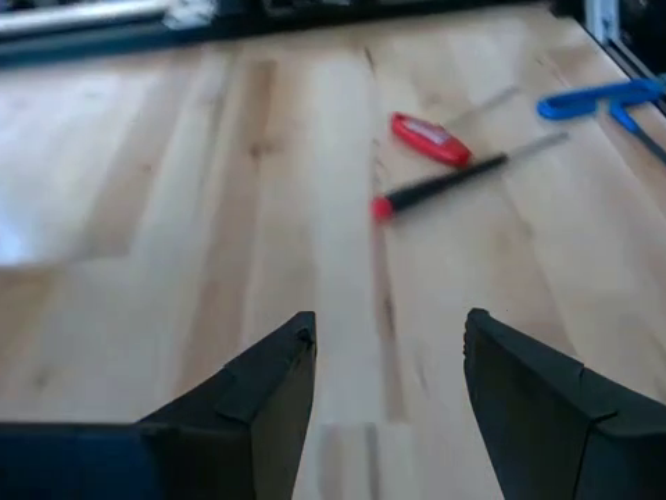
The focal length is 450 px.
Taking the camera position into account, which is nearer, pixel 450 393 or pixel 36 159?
pixel 450 393

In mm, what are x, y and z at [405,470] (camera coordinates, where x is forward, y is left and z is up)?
(198, -33, -98)

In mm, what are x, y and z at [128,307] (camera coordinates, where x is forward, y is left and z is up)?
(281, 125, -35)

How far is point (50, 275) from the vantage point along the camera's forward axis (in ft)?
1.013

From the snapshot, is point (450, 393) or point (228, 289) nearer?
point (450, 393)

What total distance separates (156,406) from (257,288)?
3.33 inches

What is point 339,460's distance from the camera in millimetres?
204

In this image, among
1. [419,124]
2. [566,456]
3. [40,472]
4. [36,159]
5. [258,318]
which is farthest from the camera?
[36,159]

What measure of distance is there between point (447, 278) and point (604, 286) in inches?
3.44

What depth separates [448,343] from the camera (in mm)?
236

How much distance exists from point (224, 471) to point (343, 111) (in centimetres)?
37.8

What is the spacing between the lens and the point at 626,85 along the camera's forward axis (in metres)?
0.359

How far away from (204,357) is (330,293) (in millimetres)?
79

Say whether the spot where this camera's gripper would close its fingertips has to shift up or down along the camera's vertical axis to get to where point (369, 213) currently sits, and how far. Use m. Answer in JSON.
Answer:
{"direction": "up", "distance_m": 0.045}

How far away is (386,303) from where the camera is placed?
0.847 feet

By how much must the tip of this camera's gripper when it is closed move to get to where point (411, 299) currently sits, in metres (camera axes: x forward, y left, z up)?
(0.149, -0.030, -0.008)

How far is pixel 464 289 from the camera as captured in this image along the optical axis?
257 mm

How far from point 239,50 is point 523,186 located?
357 mm

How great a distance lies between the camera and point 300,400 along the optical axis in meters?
0.085

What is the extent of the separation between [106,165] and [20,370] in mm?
188

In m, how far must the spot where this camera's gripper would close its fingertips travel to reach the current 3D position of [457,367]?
0.133

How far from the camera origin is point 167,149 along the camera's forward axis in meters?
0.392

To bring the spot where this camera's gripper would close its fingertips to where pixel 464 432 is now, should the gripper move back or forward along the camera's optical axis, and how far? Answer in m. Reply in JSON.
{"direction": "forward", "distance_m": 0.096}

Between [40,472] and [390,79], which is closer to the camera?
[40,472]

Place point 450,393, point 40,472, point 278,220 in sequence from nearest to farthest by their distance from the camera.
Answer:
point 40,472
point 450,393
point 278,220

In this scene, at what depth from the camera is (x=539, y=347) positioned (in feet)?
0.270

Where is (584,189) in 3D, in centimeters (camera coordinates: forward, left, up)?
(29.7, -17.2, 4.1)
